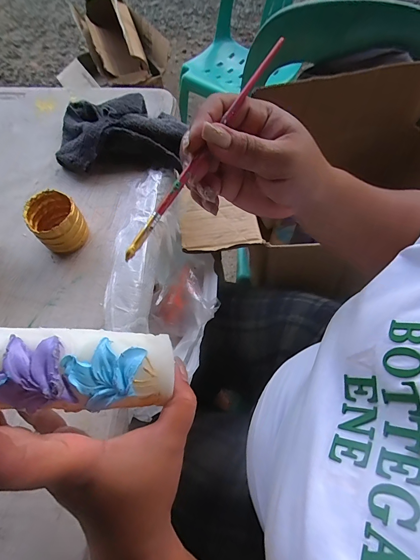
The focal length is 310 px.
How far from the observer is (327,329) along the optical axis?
0.879ft

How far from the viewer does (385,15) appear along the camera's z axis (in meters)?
0.573

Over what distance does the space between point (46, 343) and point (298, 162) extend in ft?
0.626

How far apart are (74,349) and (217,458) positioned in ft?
1.013

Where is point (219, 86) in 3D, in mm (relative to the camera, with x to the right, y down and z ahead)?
(33, -692, 1121)

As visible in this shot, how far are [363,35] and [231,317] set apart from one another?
0.624 metres

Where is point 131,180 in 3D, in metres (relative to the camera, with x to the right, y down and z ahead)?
(-0.108, -0.137, 0.431)

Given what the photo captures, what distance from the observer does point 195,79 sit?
3.642 ft

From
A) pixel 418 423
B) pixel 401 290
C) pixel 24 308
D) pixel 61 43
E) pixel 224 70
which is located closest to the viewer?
pixel 418 423

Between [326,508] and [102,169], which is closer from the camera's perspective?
[326,508]

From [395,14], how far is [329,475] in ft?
2.471

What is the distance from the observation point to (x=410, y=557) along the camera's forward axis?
0.467ft

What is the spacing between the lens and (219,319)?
19.82 inches

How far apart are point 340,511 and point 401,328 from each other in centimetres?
11.4

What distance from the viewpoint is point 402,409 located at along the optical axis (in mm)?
185

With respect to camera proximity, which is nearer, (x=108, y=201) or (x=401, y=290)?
(x=401, y=290)

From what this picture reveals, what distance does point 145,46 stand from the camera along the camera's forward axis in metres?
1.707

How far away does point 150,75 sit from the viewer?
5.381ft

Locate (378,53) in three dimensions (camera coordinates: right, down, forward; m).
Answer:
(0.327, -0.440, 0.609)

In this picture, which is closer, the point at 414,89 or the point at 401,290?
the point at 401,290

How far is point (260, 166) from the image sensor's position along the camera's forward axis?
0.203 metres

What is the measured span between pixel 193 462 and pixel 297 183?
0.369 meters

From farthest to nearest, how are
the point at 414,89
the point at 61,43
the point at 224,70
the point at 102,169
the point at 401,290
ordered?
the point at 61,43 → the point at 224,70 → the point at 414,89 → the point at 102,169 → the point at 401,290
